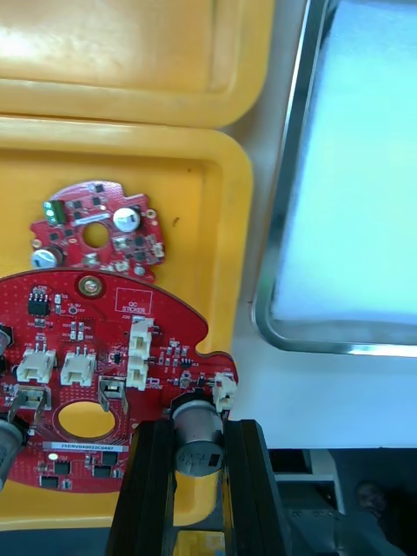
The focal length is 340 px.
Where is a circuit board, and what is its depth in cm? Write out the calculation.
Location: (135, 236)
Edges: (39, 221), (161, 235)
Apparent size = sqrt((161 - 39)^2 + (235 - 221)^2) = 123 px
Real size ≈ 8.6 cm
Depth = focal length * real size / apparent size = 340 * 8.6 / 123 = 23.8 cm
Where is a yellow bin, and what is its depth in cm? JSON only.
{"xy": [74, 91], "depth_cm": 15.9}
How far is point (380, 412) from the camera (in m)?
0.343
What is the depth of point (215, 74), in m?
0.210
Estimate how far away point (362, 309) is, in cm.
28.8
